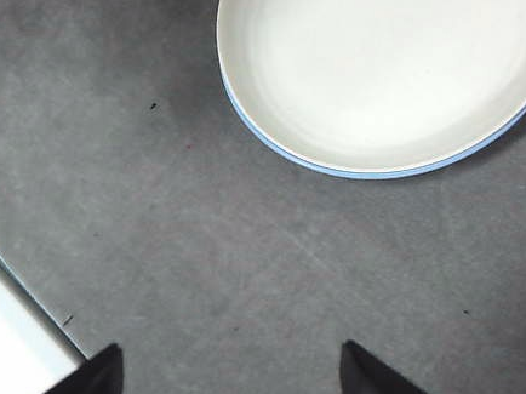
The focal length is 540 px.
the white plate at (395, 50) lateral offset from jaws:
10.3 centimetres to the right
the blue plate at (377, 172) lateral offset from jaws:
8.3 centimetres to the right
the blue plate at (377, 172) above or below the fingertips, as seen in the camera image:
above
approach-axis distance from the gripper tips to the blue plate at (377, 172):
19.6 centimetres
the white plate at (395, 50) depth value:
34.2 centimetres
